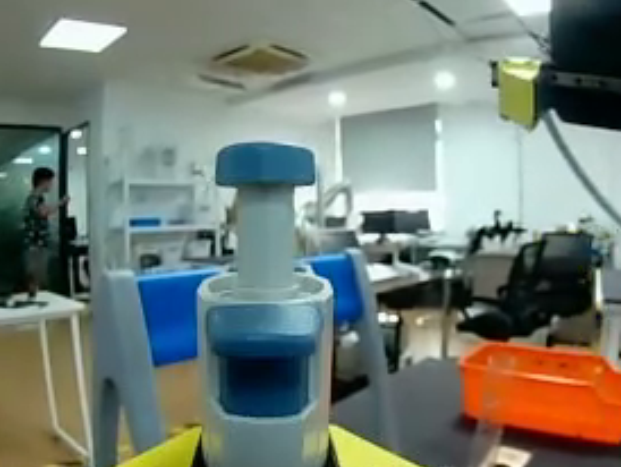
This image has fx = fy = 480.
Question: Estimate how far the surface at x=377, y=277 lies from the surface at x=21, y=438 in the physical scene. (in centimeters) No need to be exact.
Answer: A string stretched from the surface at x=21, y=438 to the surface at x=377, y=277 would measure 201 centimeters.

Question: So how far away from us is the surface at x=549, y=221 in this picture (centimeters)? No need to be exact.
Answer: The estimated depth of the surface at x=549, y=221 from the camera is 500 centimeters.

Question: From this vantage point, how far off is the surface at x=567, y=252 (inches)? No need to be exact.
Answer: The distance between the lens and the surface at x=567, y=252 is 124 inches.

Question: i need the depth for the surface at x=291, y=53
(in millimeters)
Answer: Along the camera's viewing axis, the surface at x=291, y=53 is 4372 millimeters out.

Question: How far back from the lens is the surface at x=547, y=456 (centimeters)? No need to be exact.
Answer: The camera is separated from the surface at x=547, y=456 by 54 centimeters.

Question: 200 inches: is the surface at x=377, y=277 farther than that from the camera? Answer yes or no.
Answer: No.

